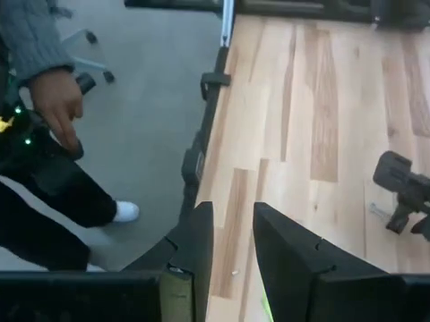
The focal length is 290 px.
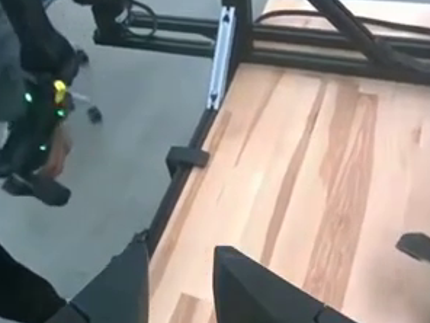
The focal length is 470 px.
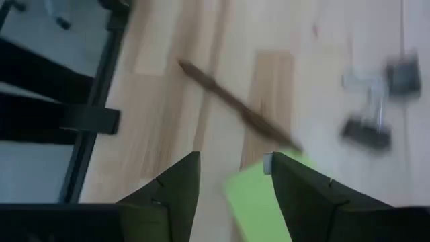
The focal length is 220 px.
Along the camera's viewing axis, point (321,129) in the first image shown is 54.6 cm out.
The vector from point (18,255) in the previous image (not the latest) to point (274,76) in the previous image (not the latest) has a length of 122.3 cm.
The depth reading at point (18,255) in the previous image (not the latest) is 158.3 cm.
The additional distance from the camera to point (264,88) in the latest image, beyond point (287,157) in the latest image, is 10.6 cm.
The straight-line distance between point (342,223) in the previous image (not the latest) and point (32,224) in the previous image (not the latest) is 134.1 cm.
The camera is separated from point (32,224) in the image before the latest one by 165.5 cm.
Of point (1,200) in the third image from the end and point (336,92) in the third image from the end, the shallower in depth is point (336,92) in the third image from the end.
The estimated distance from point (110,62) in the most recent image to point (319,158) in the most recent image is 22.6 cm.
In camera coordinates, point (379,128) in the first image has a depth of 54.1 cm.
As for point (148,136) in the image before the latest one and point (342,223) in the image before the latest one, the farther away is point (148,136) in the image before the latest one.
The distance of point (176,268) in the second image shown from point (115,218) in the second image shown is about 109.8 cm.
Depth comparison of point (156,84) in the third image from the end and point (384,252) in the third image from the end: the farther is point (156,84) in the third image from the end.
